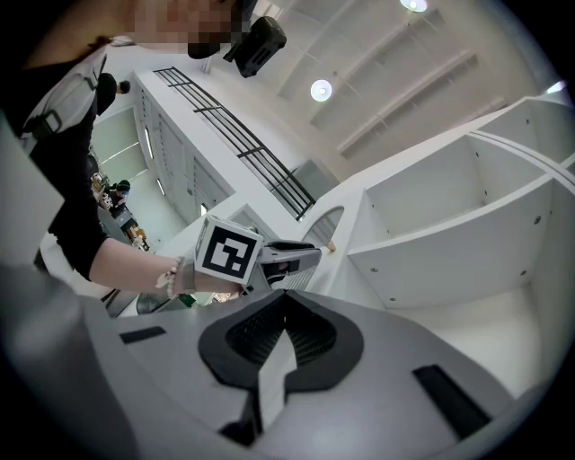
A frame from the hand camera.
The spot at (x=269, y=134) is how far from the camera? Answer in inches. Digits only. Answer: 118.0
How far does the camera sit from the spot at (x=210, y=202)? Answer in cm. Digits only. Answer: 288.9
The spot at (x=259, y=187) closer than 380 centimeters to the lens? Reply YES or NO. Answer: YES.
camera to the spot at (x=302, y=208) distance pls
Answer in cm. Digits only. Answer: 253.8
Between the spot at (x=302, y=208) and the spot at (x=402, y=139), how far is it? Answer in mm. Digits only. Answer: 3322
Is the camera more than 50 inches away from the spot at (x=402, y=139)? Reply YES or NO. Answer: YES.
